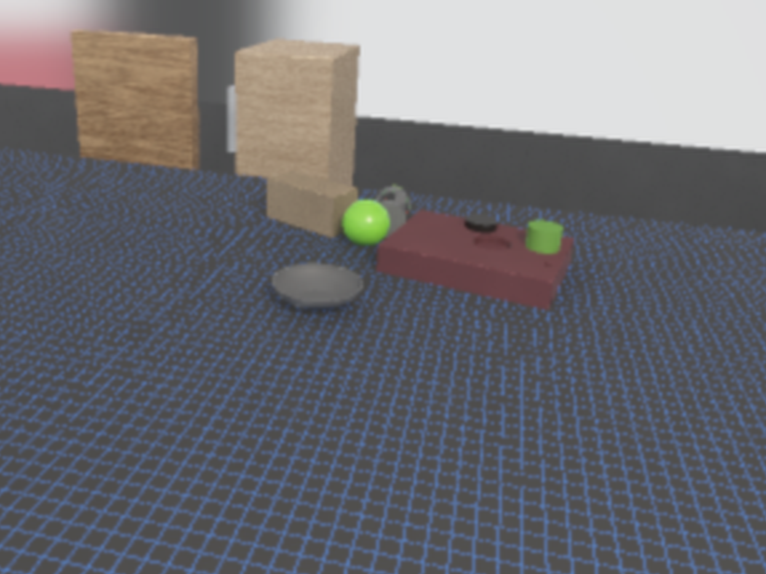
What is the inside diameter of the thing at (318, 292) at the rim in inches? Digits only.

3.5

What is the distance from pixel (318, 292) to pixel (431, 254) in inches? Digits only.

5.2

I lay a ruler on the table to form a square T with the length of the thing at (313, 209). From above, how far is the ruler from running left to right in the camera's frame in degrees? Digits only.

58

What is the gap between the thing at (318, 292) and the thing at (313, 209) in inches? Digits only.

5.5

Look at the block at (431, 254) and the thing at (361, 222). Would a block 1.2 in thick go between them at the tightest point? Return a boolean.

False

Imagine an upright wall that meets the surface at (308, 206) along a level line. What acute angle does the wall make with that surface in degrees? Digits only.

1

